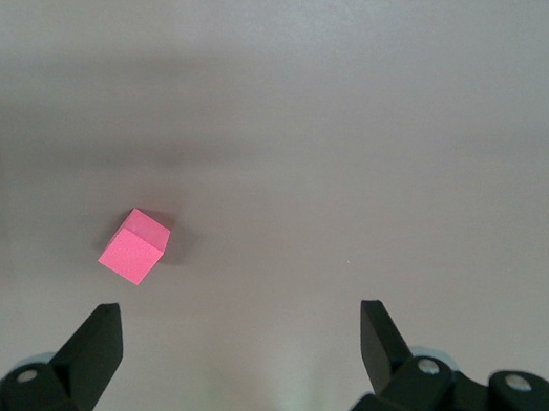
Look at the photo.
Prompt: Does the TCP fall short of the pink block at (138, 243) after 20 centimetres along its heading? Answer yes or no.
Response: yes

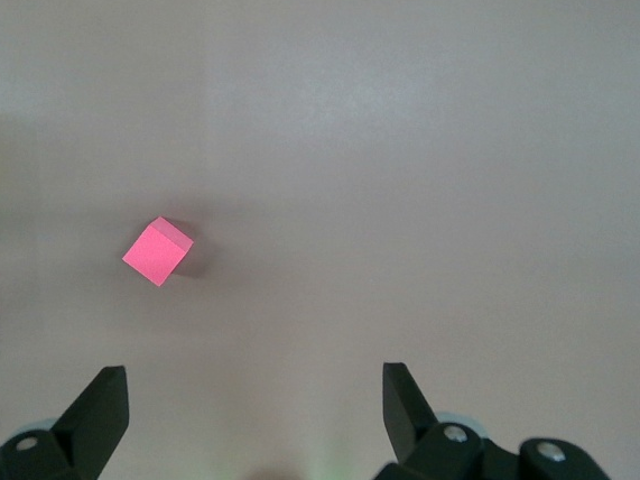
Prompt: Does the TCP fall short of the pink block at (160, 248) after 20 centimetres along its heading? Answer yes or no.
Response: yes

